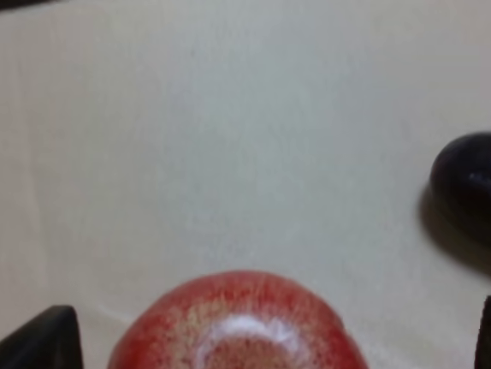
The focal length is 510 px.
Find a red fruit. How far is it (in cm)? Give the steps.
Location: (233, 340)
Opposite edges: (121, 341), (352, 341)
Apparent size = 352 - 121 = 231 px
Real size ≈ 5.9 cm
Depth = focal length * real size / apparent size = 510 * 5.9 / 231 = 13.0 cm
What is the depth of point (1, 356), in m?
0.082
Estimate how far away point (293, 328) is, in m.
0.123
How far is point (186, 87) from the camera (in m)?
0.243
